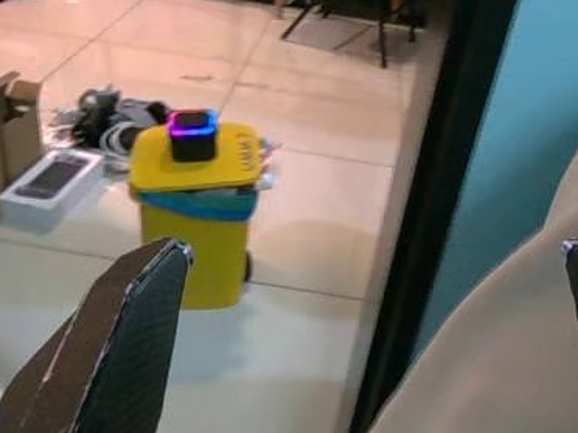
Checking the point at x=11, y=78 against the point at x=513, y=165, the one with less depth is the point at x=513, y=165.
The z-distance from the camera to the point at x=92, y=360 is 3.0 inches.
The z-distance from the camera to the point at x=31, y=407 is 2.8 inches.
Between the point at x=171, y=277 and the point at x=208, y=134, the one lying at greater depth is the point at x=208, y=134.
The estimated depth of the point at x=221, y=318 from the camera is 48.3 inches.
